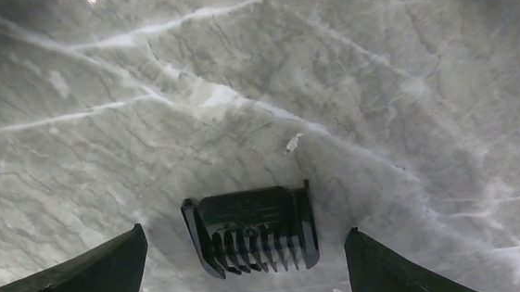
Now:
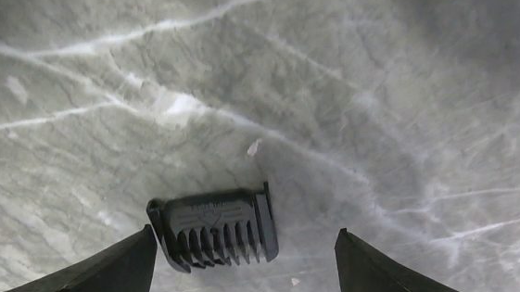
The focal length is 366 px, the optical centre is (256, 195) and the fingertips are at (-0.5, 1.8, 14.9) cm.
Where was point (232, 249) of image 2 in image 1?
[269, 254]
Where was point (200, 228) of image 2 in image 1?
[236, 229]
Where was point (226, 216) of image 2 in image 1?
[263, 217]
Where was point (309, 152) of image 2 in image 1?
[353, 147]
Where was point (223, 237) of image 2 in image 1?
[260, 240]
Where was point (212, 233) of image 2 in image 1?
[249, 235]
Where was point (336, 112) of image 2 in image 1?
[382, 102]
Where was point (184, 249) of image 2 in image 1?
[219, 252]
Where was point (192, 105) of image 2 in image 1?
[229, 96]
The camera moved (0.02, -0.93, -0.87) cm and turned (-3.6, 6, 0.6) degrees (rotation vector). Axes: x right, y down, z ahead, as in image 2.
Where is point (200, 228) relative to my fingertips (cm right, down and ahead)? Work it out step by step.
Same point in image 1: (236, 229)
Lens distortion: small
Corrected for the turn = (236, 229) rotated by (3.6, -6, -0.6) degrees = (198, 207)
Disparity in y = 207 − 228 = -21 px
Pixels from centre = 207 − 195 = 12 px
Depth = (focal length × move down − pixels from centre × move ahead) / disparity = (366 × (-0.93) − 12 × (-0.87)) / (-21) = (-340.38 − (-10.44)) / (-21) = -329.94 / (-21) = 15.7 cm
Right of the camera = (x − centre x) × depth / focal length = (200 − 256) × 15.7 / 366 = -2.4 cm
Down from the camera = (y − centre y) × depth / focal length = (228 − 195) × 15.7 / 366 = 1.4 cm
Offset = (right, down, depth) − fingertips = (-2.4, 1.4, 15.7) − (-0.5, 1.8, 14.9) = (-1.9, -0.4, 0.8) cm
Is that point where the fingertips would close? maybe
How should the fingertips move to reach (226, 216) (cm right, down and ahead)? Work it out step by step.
Same point in image 1: (263, 217)
Lens distortion: small
Corrected for the turn = (263, 217) rotated by (3.6, -6, -0.6) degrees = (225, 194)
Disparity in y = 194 − 216 = -22 px
Pixels from centre = 194 − 195 = -1 px
Depth = (focal length × move down − pixels from centre × move ahead) / disparity = (366 × (-0.93) − (-1) × (-0.87)) / (-22) = (-340.38 − 0.87) / (-22) = -341.25 / (-22) = 15.5 cm
Right of the camera = (x − centre x) × depth / focal length = (226 − 256) × 15.5 / 366 = -1.3 cm
Down from the camera = (y − centre y) × depth / focal length = (216 − 195) × 15.5 / 366 = 0.9 cm
Offset = (right, down, depth) − fingertips = (-1.3, 0.9, 15.5) − (-0.5, 1.8, 14.9) = (-0.8, -0.9, 0.6) cm
Is that point where the fingertips would close? maybe
